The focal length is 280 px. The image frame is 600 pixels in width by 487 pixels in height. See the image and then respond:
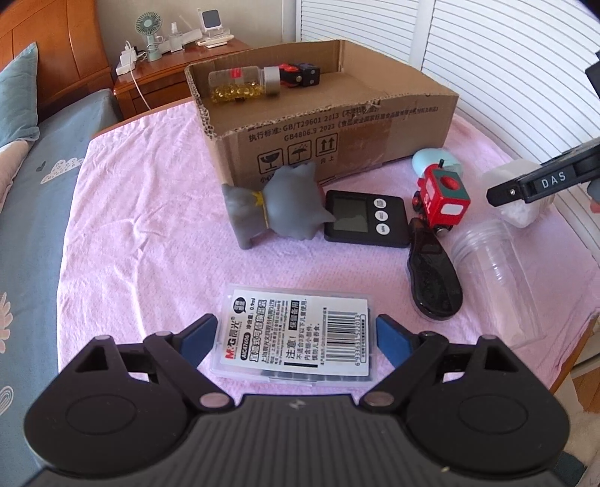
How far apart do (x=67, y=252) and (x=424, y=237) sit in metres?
0.328

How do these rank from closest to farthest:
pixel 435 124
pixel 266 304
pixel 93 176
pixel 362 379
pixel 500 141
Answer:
pixel 362 379
pixel 266 304
pixel 435 124
pixel 93 176
pixel 500 141

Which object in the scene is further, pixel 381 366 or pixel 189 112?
pixel 189 112

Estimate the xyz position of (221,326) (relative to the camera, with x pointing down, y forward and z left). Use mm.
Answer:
(39, 139, 40)

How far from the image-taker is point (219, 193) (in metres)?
0.246

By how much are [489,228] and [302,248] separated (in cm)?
14.2

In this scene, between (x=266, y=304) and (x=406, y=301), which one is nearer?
(x=266, y=304)

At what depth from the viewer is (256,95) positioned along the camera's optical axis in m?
0.327

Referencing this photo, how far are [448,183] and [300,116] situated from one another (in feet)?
0.408

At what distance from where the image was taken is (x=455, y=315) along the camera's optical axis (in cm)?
17.8

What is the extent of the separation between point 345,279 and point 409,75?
10.53 inches

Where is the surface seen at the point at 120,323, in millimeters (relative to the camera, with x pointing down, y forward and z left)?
(54, 175, 133)

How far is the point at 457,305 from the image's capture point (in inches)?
6.74

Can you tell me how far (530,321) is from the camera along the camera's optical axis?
0.553 feet

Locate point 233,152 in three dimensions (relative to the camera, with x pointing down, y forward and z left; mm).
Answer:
(-69, 183, 45)

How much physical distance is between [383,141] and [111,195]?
11.22 inches

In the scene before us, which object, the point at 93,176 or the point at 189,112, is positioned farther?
the point at 189,112

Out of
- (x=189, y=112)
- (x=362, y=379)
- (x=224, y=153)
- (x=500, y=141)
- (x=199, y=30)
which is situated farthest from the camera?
(x=199, y=30)

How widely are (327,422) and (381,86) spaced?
0.406 m

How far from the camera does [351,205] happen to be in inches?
8.95

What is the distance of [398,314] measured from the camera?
0.181 m

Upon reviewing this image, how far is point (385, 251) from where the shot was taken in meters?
0.211

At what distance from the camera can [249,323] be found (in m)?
0.142
